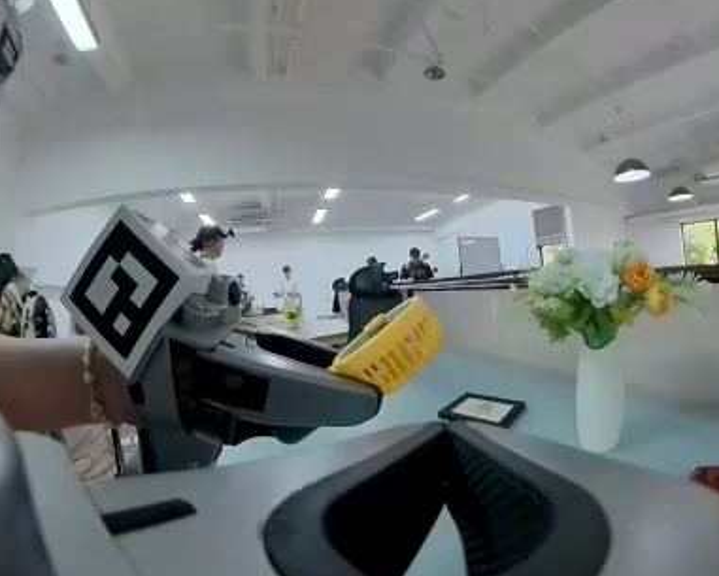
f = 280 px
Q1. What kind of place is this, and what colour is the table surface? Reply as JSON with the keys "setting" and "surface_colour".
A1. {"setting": "large indoor room or office", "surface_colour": "pale blue"}

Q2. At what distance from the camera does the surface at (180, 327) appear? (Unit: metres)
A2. About 0.15 m

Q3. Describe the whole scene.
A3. A hand holds a grey gripper with a black-and-white square marker on it, and a yellow slotted basket is at the gripper's tip. On the pale blue table are a dark-framed picture and a white vase of white and orange flowers. Behind it is a bright white room with ceiling lights and several people in the background.

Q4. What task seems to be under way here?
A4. Someone seems to be using a hand-held gripper to pick up or move a small yellow basket.

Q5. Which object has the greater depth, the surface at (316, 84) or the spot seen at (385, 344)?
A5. The surface at (316, 84)

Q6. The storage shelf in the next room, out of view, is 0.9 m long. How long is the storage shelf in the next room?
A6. 0.9 m

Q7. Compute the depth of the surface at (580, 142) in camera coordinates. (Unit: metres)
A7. About 3.53 m

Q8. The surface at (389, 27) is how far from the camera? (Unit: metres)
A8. About 2.31 m

